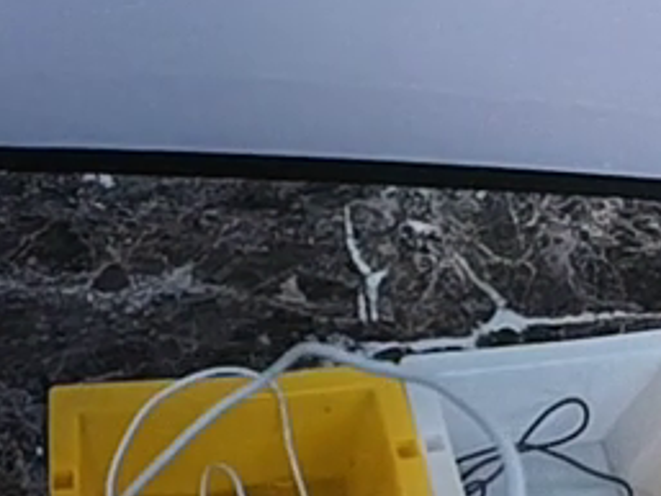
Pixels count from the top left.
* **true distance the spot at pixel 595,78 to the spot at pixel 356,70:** 0.132 m
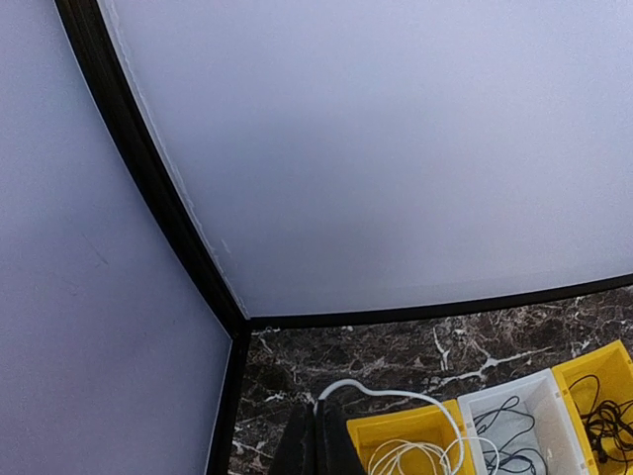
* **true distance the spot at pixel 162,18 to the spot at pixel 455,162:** 0.338 m
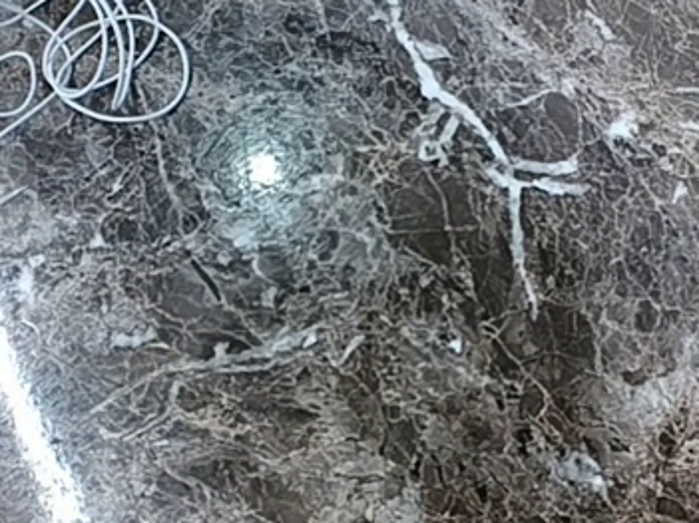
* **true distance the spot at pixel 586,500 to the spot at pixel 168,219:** 0.161 m
